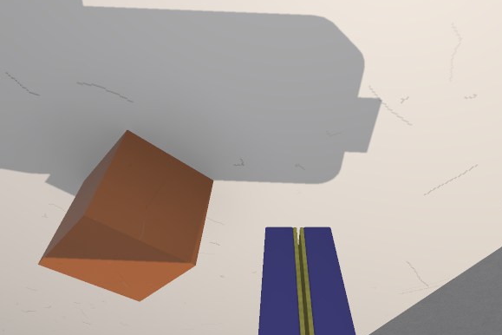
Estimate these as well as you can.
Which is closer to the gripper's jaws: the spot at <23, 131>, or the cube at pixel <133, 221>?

the cube at pixel <133, 221>

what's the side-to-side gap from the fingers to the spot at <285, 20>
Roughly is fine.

3 mm to the left

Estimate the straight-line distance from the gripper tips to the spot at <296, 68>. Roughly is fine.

63 mm

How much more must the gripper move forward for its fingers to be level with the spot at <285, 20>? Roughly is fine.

40 mm

